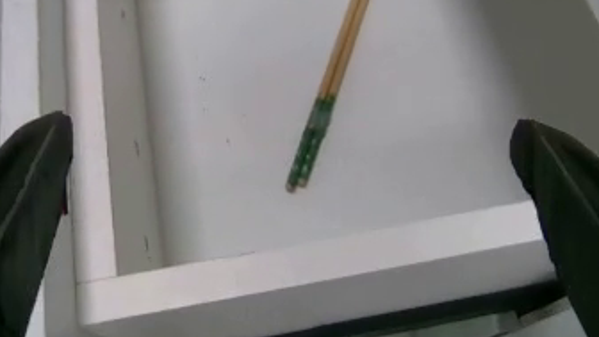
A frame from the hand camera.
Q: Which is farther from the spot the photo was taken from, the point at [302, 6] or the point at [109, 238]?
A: the point at [302, 6]
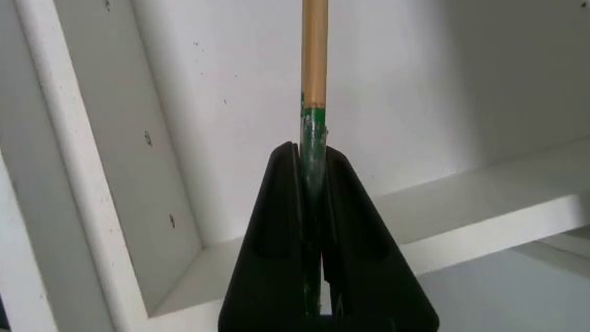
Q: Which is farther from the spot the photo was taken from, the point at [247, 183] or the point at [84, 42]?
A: the point at [247, 183]
